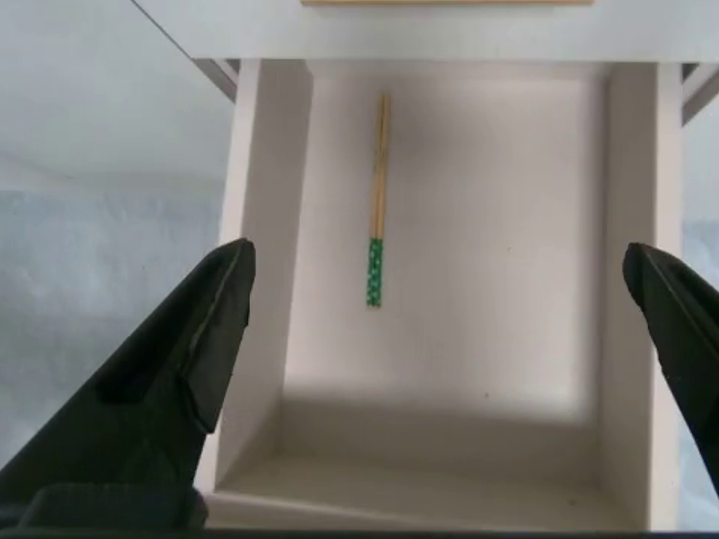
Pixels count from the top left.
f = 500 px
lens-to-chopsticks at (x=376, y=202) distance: 537mm
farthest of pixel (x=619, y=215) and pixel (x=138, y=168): pixel (x=138, y=168)
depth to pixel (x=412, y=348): 522mm
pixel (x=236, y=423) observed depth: 447mm
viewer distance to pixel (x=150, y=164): 664mm
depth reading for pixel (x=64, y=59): 398mm
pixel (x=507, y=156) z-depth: 502mm
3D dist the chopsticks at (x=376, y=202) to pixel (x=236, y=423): 258mm
